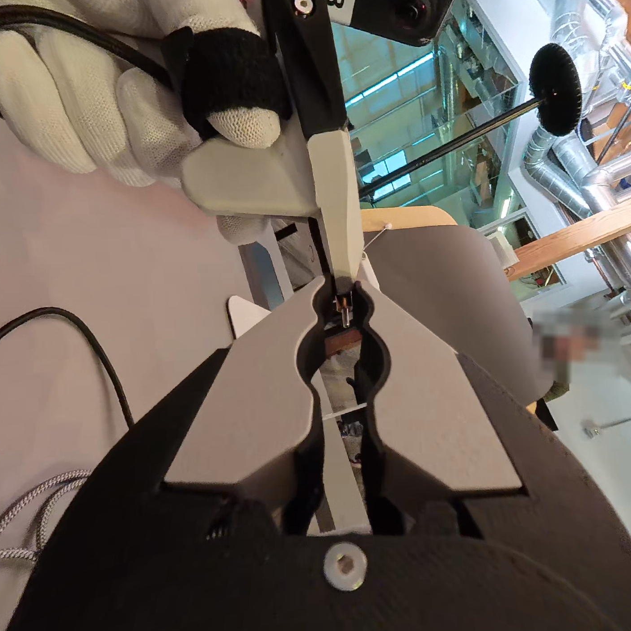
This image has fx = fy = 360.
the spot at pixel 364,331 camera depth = 104mm
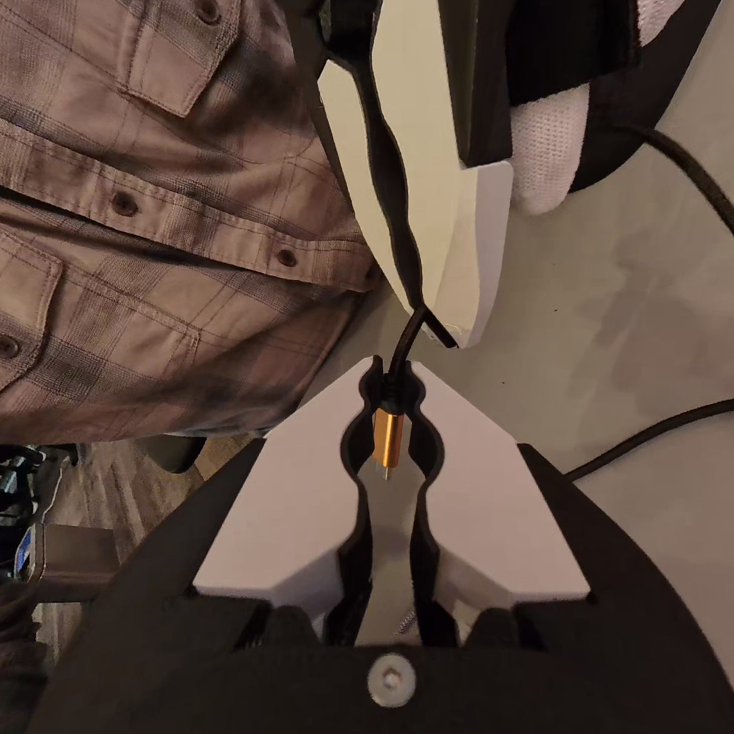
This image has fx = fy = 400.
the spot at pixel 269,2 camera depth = 273mm
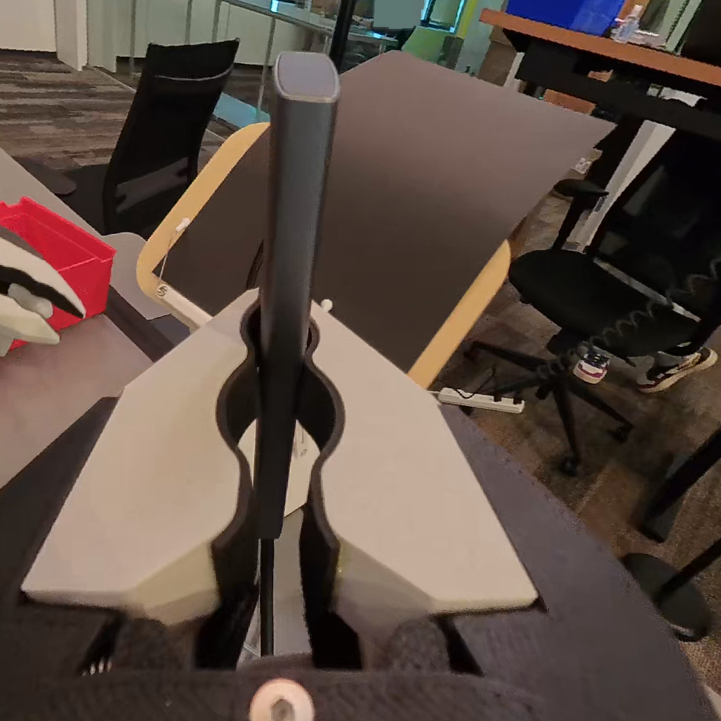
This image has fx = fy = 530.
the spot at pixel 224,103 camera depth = 4450mm
